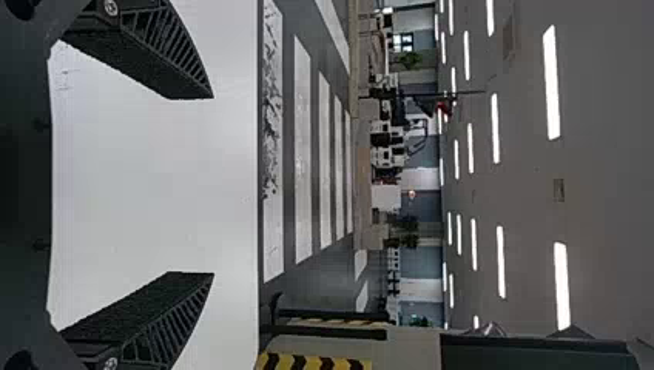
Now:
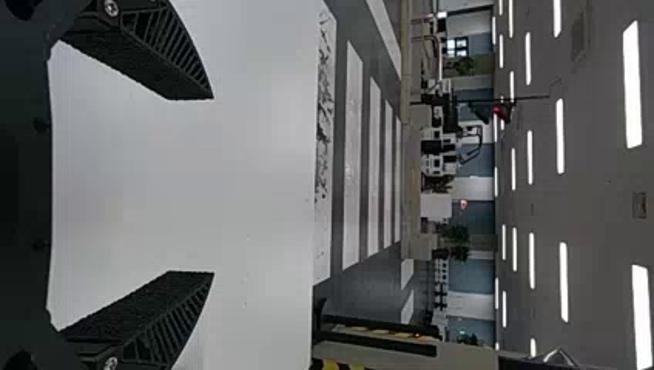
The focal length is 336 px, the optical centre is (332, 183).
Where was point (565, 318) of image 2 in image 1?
[502, 294]
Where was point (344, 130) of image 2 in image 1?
[293, 125]
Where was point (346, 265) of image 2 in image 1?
[299, 259]
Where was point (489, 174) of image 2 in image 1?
[435, 165]
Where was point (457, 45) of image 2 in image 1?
[403, 40]
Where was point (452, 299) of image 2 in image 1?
[404, 286]
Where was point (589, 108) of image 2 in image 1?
[519, 103]
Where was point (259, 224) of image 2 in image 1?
[200, 223]
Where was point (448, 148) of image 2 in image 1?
[396, 141]
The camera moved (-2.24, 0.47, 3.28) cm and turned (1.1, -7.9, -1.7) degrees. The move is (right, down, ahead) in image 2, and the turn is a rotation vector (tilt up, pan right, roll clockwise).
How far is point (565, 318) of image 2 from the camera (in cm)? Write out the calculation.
Match in image 1: (502, 294)
Lens distortion: small
Without the rotation = (502, 294) rotated by (-1.1, 7.9, 1.7) degrees = (563, 317)
Shift in x = 563 − 565 = -2 px, too small to triangulate
Estimated depth ≈ 528.5 cm
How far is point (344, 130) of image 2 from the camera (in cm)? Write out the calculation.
Match in image 1: (293, 125)
Lens distortion: small
Without the rotation = (293, 125) rotated by (-1.1, 7.9, 1.7) degrees = (341, 132)
Shift in x = 341 − 344 = -3 px, too small to triangulate
Estimated depth ≈ 321.0 cm
